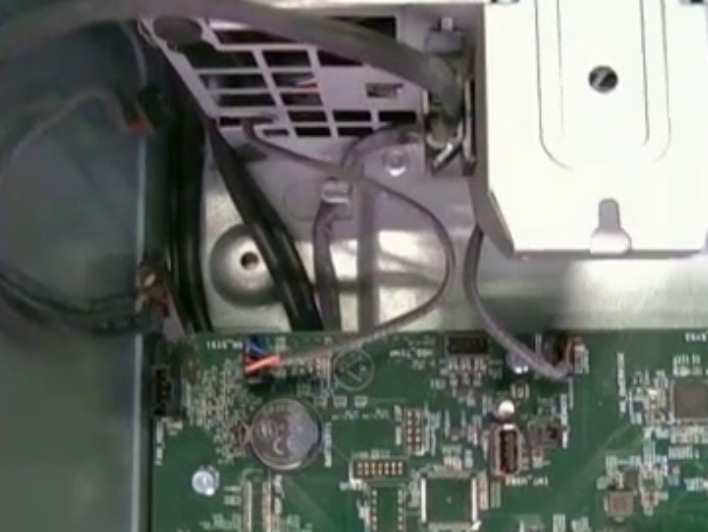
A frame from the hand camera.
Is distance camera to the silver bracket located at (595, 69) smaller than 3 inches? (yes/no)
no
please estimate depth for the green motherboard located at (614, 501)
8.7 inches
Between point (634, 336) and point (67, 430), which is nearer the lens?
point (67, 430)
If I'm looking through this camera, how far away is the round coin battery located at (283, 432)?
8.9 inches
